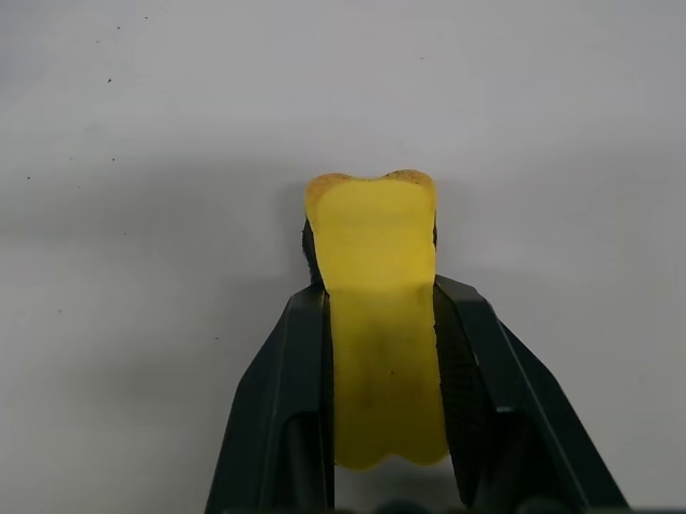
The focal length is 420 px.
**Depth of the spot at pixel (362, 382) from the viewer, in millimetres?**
85 millimeters.

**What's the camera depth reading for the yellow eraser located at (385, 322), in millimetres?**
88 millimeters.

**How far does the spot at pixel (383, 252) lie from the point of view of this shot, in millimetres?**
93 millimeters.

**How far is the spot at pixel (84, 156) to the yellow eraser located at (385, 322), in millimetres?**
101 millimeters.

